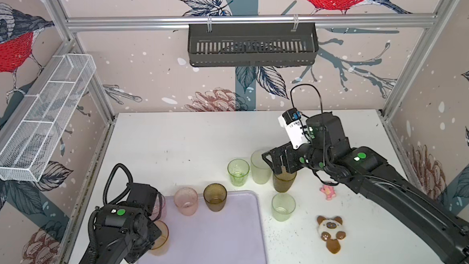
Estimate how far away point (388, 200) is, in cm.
50.7
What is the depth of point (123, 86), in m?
1.173
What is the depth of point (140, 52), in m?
1.058
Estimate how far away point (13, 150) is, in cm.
69.3
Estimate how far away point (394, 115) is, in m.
1.237
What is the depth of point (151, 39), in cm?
101.7
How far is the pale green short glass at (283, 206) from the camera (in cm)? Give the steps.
Actual span ≈ 9.4 cm
Endpoints: (283, 192), (283, 221)
Span in pixels = 221 − 192 = 29 px
Focal length ≈ 290 px
Distance = focal length × actual span ÷ span in pixels = 290 × 9.4 ÷ 29 = 94.0 cm
